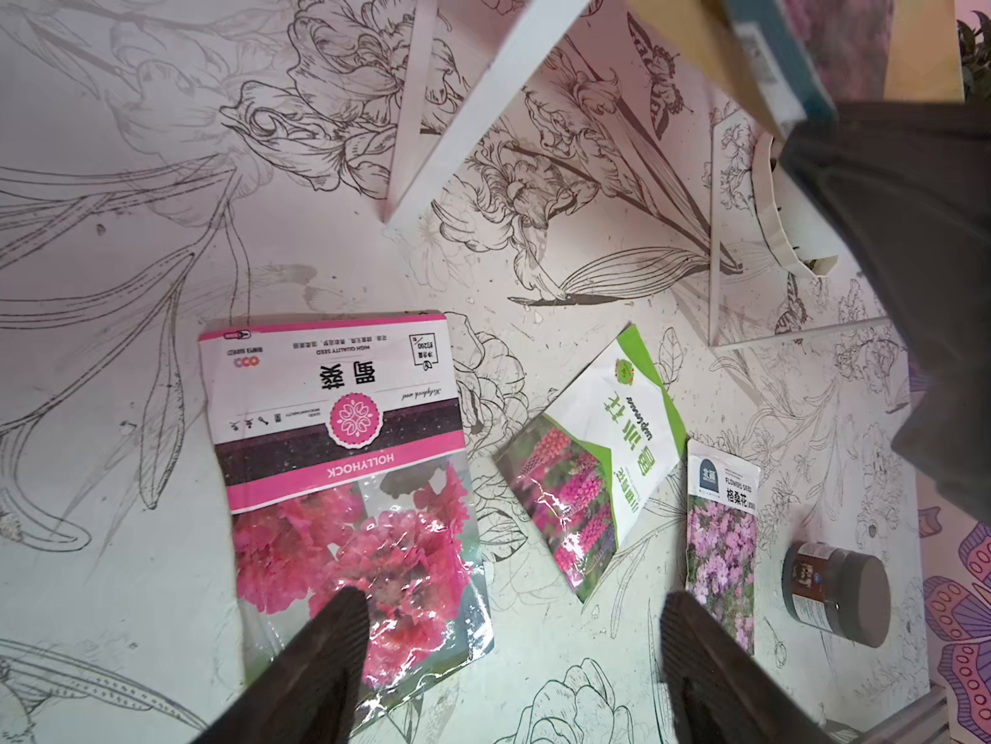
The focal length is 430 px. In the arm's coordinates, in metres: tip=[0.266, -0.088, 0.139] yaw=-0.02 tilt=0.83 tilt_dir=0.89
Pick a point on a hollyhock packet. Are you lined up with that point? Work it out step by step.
Hollyhock packet: pixel (339, 472)
Spot straight below the gripper: (369, 525)
Gap right in the image: about -0.015 m
Gap up in the image: about 0.024 m
Image right, in the arm's axes = (cos(yaw), sin(yaw)) = (cos(-0.02), sin(-0.02)) = (1.000, -0.020)
Image up, in the arm's axes = (-sin(yaw), cos(yaw)) = (0.020, 1.000)
Move = gap right * image right + gap up * image up = -0.015 * (1.000, -0.020) + 0.024 * (0.020, 1.000) = (-0.015, 0.024) m
New position = tip + move = (0.266, -0.088) + (-0.015, 0.024) = (0.251, -0.064) m
Length of the move = sqrt((-0.015)^2 + 0.024^2) = 0.028 m
Lined up (within 0.02 m)? 0.028 >= 0.02, so no
